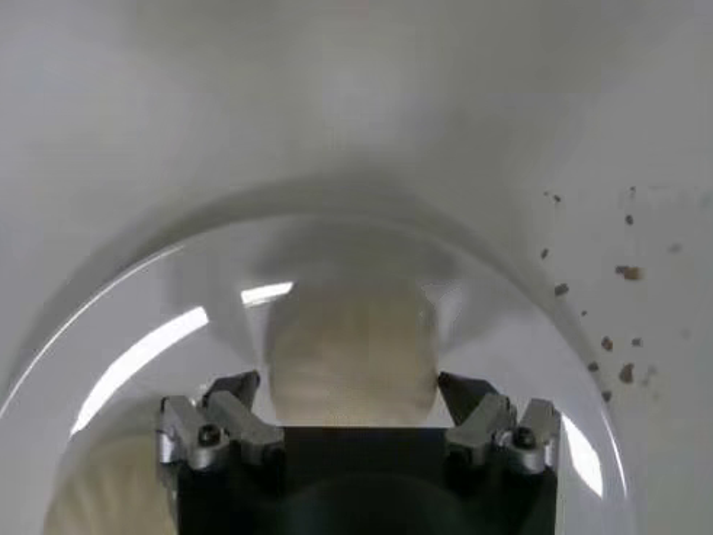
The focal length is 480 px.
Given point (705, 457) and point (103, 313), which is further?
point (705, 457)

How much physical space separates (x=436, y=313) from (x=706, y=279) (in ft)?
0.520

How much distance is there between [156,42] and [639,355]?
31.0 centimetres

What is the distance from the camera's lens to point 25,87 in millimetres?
231

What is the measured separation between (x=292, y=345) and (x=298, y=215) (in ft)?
0.209

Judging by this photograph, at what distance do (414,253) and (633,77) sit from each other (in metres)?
0.163

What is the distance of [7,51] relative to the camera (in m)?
0.230

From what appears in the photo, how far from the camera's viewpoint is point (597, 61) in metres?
0.271

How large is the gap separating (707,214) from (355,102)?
0.208 m

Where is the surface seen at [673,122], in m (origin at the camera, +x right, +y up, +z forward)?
(0.177, 0.081, 0.277)

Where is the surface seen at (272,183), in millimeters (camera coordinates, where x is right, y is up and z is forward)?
(-44, 43, 246)

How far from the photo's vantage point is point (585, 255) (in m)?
0.269

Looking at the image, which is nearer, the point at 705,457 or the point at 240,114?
the point at 240,114

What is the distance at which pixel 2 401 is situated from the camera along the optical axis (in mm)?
225

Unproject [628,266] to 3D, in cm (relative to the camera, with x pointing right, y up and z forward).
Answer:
(15.0, 0.0, 27.2)

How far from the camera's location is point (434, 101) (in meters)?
0.258

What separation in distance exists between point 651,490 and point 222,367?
0.804 feet

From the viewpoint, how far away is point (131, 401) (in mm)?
225

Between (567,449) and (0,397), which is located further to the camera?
(567,449)

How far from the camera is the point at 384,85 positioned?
25.4 cm

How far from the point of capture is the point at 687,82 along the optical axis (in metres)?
0.278
